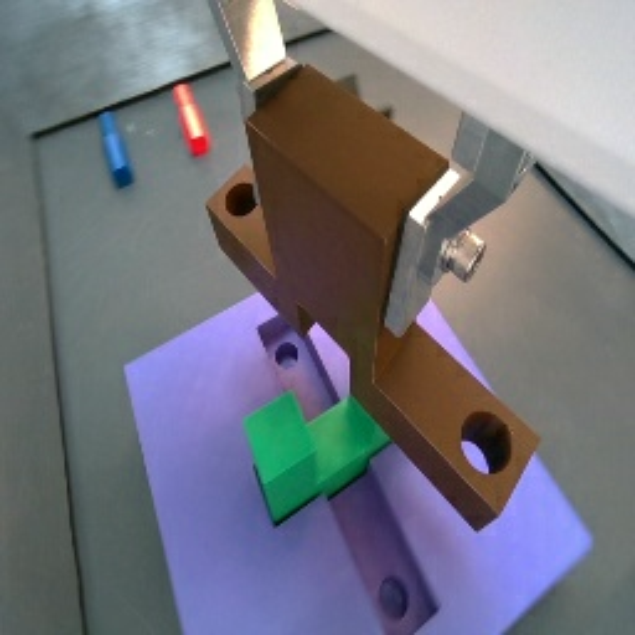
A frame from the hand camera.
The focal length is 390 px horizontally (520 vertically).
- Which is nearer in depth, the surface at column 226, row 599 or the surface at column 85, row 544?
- The surface at column 226, row 599 is closer.
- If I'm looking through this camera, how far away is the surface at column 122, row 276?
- 39.8 cm.
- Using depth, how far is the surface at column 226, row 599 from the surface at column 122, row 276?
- roughly 27.5 cm
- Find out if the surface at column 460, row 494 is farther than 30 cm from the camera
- No
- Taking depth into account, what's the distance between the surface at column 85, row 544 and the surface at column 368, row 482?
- About 21.3 cm.
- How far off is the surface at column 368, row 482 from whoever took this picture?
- 26.9 cm, roughly.
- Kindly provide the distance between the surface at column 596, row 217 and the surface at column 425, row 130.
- Somewhere around 20.6 cm.
